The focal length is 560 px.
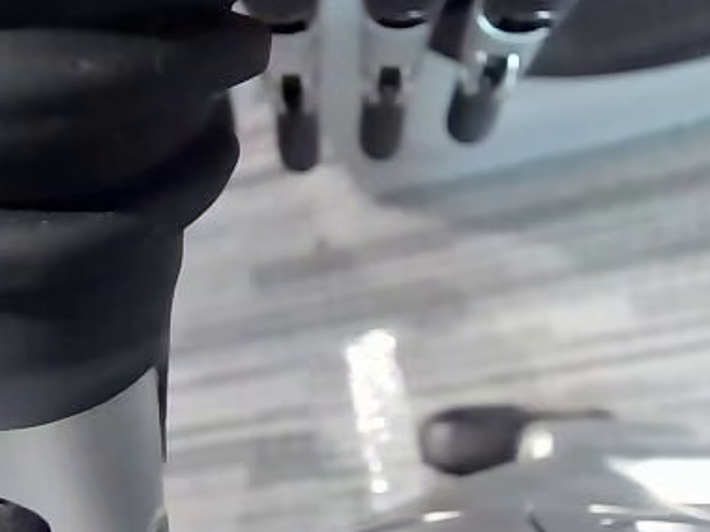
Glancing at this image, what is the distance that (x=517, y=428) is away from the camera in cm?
54.6

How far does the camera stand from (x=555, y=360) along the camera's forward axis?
0.544 m

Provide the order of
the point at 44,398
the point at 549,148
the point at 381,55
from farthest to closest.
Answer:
the point at 549,148 > the point at 381,55 > the point at 44,398

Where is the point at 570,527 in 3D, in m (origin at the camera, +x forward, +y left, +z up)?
(0.164, -0.059, -0.072)

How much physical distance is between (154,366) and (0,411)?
18 millimetres

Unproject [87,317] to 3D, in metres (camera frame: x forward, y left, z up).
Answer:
(0.065, 0.030, -0.006)

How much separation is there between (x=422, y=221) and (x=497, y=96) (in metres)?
0.454

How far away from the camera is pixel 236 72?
2.19 inches

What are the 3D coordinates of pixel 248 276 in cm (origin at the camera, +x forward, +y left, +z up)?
(65.8, 12.3, -1.1)

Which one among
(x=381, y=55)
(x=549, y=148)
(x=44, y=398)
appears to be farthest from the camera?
(x=549, y=148)

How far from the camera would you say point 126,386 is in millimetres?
75

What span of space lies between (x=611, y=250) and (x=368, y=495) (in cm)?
34.0

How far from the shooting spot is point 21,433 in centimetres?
7.0

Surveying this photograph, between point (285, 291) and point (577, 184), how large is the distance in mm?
328

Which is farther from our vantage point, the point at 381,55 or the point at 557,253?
the point at 557,253

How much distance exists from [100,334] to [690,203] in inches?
22.60

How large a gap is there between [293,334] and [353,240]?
0.401ft

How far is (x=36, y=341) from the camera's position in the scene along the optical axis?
6.5 centimetres

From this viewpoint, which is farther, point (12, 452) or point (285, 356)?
point (285, 356)

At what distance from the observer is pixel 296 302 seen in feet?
2.088

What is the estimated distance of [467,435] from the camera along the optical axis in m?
0.560

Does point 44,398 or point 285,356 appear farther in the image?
point 285,356

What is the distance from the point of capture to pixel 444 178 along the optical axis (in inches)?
23.28
